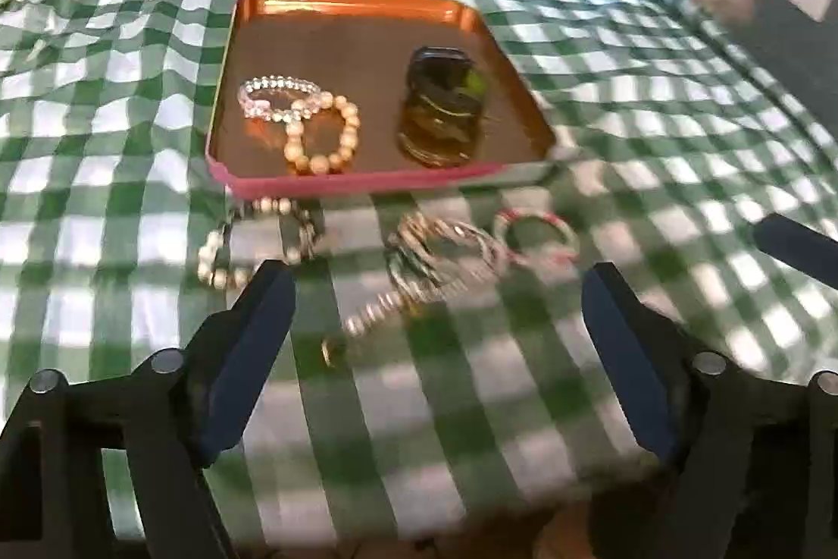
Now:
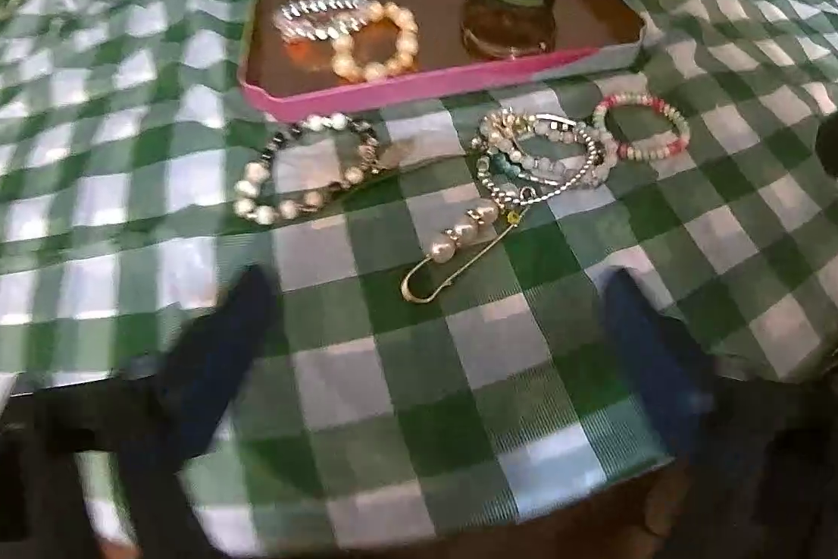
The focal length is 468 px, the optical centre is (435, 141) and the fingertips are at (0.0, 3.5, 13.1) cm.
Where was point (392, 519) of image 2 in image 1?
[305, 525]
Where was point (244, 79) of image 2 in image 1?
[208, 151]
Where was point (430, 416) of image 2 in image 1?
[337, 449]
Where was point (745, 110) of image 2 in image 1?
[633, 227]
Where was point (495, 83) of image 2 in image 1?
[418, 187]
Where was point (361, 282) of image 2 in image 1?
[292, 343]
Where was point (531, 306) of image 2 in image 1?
[419, 376]
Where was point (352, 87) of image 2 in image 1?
[299, 178]
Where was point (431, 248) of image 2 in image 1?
[348, 323]
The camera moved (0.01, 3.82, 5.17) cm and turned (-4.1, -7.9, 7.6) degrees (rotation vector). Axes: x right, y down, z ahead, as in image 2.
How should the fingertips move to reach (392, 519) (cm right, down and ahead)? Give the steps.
Match in image 1: (305, 525)
Lens distortion: too large to triangulate
Depth ~ 11.5 cm
Right of the camera ~ -1.4 cm
Down from the camera ~ 12.3 cm
From the fingertips = (right, down, depth) - fingertips = (-1.4, 12.3, 11.5) - (0.0, 3.5, 13.1) = (-1.4, 8.8, -1.6) cm
Is that point where the fingertips would close? no
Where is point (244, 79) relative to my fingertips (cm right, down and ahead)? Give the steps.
Match in image 1: (208, 151)
Lens distortion: too large to triangulate
Depth ~ 23.9 cm
Right of the camera ~ -10.4 cm
Down from the camera ~ -3.4 cm
From the fingertips = (right, down, depth) - fingertips = (-10.4, -3.4, 23.9) - (0.0, 3.5, 13.1) = (-10.4, -6.9, 10.8) cm
Is that point where the fingertips would close? no
